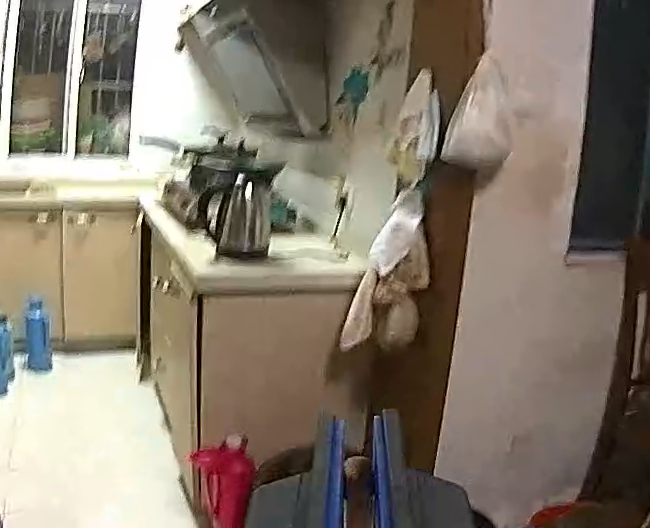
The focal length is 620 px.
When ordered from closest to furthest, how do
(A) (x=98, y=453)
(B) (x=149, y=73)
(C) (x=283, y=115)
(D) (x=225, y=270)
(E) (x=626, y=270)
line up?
1. (D) (x=225, y=270)
2. (E) (x=626, y=270)
3. (A) (x=98, y=453)
4. (C) (x=283, y=115)
5. (B) (x=149, y=73)

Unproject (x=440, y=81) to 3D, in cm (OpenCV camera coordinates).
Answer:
(28.5, -45.6, 147.4)

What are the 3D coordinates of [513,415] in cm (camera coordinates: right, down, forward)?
(54.4, 44.0, 169.4)

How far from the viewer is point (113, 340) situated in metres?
2.980

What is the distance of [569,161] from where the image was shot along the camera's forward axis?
1.567m

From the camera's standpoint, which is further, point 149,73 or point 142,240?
point 149,73

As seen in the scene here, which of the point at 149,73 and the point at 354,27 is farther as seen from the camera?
the point at 149,73

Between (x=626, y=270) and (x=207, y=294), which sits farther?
(x=626, y=270)

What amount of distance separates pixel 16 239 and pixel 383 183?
186.7 centimetres

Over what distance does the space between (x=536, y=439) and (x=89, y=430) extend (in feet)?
5.422

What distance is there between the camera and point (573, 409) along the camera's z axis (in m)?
1.813

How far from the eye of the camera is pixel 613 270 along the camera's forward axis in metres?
1.749

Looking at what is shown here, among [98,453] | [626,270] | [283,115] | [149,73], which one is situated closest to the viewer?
[626,270]

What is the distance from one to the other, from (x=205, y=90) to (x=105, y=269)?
43.55 inches

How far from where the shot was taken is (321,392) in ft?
5.823

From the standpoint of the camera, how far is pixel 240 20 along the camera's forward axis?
214.5 centimetres

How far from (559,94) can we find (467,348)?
71.4 centimetres

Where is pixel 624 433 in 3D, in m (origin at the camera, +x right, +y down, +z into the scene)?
(0.971, 0.554, 1.786)

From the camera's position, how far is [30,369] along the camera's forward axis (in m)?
2.699

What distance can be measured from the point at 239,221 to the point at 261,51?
792 mm

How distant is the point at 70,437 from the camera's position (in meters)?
2.168

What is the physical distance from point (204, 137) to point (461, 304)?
1621mm

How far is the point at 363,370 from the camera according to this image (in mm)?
1811
